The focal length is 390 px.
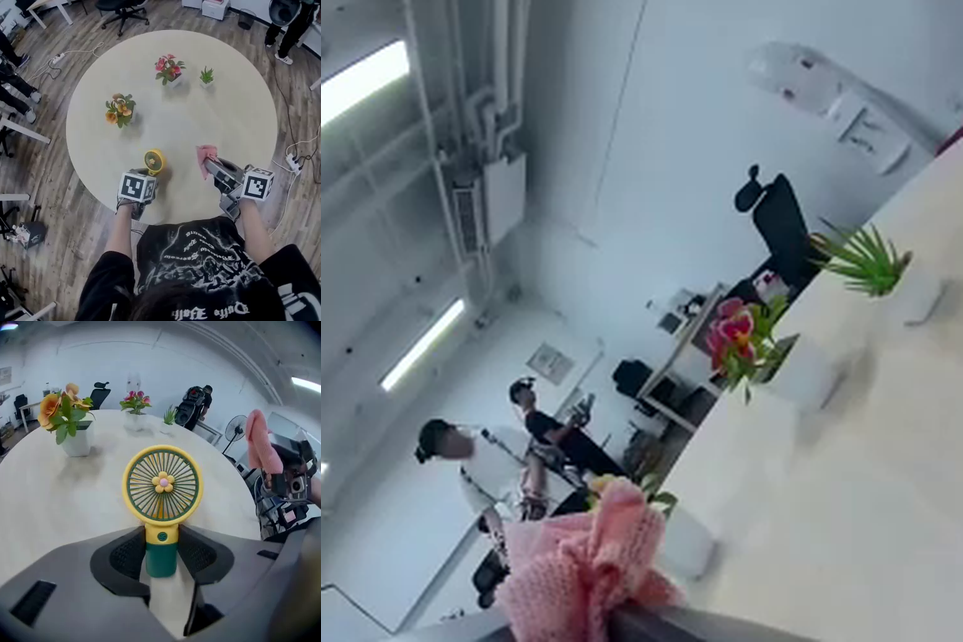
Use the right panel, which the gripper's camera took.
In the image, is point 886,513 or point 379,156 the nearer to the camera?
point 886,513

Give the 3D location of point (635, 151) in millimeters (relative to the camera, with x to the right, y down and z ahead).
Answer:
(-33, -1403, 3236)

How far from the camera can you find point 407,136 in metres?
2.854

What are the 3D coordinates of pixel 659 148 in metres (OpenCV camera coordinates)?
(0.149, -1.366, 3.110)

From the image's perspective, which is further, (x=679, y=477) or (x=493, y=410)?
(x=493, y=410)

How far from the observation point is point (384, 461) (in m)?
4.008

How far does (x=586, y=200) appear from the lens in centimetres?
392.0

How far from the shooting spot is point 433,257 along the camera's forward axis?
4.115 meters

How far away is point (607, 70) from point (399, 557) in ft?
17.513

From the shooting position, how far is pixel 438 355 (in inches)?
187.69

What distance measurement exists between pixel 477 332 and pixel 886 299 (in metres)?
5.469

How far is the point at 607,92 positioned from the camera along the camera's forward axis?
9.723ft

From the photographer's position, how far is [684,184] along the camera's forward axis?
322.5 cm

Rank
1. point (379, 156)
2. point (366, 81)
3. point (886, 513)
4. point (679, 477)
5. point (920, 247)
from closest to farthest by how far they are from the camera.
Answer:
point (886, 513) < point (920, 247) < point (679, 477) < point (366, 81) < point (379, 156)

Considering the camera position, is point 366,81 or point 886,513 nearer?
point 886,513

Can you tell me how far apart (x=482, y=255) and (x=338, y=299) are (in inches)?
66.25

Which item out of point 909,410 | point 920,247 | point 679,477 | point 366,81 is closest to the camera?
point 909,410

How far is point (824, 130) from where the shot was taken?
236.1cm

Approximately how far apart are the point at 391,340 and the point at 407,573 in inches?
110.23

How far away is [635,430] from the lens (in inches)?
201.05

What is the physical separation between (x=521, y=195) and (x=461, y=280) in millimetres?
1177

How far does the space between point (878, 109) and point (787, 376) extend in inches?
88.95

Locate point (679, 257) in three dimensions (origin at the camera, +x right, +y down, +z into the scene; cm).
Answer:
(36.0, -60.8, 382.8)
